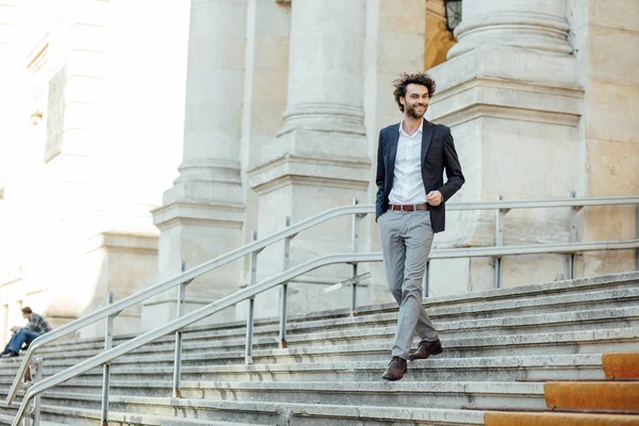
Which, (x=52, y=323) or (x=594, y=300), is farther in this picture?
(x=52, y=323)

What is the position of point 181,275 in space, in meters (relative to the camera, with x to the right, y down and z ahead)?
(-1.06, 0.48, 11.99)

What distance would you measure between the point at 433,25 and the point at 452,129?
14839 mm

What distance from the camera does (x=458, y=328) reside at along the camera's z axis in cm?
1008

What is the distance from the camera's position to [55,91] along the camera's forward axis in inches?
1240

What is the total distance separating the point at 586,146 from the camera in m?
14.6

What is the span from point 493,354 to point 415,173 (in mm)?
1164

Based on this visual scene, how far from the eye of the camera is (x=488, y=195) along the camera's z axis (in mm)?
14256

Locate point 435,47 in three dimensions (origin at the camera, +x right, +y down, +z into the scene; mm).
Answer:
(2186, -3133, 29480)

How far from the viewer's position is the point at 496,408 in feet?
26.1

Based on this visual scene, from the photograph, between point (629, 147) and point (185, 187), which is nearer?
point (629, 147)

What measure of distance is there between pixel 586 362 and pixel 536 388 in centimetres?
30

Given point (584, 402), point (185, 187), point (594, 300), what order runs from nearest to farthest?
point (584, 402) < point (594, 300) < point (185, 187)

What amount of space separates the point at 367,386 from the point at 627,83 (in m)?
6.62

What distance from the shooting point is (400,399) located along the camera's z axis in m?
8.93

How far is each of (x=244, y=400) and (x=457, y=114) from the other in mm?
5060

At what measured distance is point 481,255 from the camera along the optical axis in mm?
13242

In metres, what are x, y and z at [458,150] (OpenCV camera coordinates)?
(1.31, -0.59, 14.65)

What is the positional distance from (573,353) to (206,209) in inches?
567

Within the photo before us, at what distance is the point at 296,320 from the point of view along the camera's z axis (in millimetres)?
13884

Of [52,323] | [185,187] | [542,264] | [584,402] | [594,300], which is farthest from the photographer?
[52,323]

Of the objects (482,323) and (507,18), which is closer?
(482,323)

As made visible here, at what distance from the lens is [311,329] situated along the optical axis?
42.4 ft
